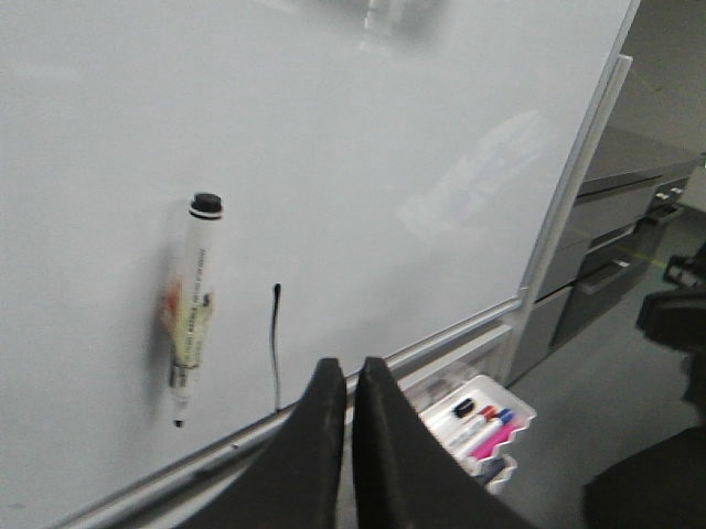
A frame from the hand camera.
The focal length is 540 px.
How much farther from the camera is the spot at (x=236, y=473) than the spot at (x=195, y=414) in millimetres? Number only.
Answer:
69
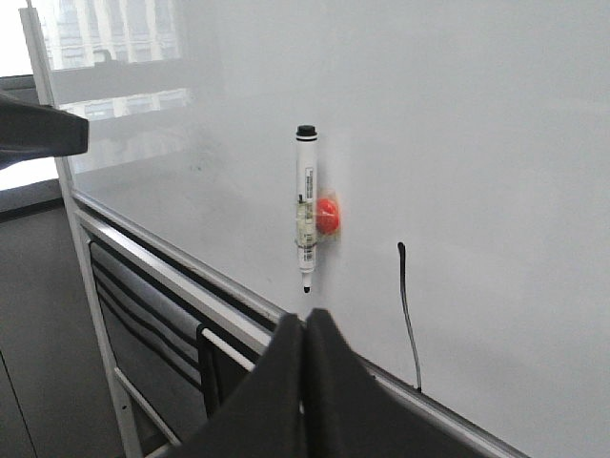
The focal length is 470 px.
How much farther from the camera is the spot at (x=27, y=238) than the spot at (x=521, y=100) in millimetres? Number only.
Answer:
649
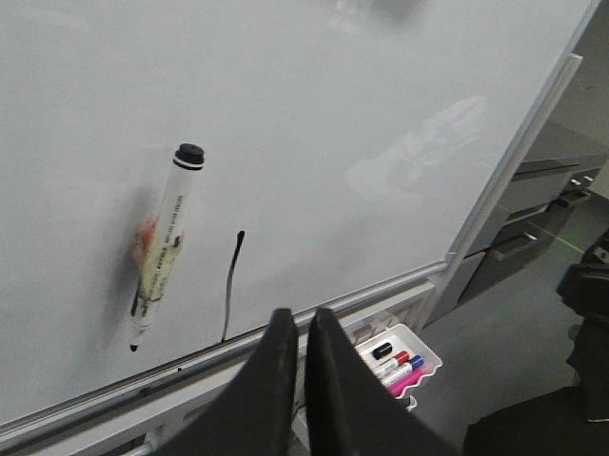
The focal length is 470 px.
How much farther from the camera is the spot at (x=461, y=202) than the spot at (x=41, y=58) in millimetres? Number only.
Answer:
424
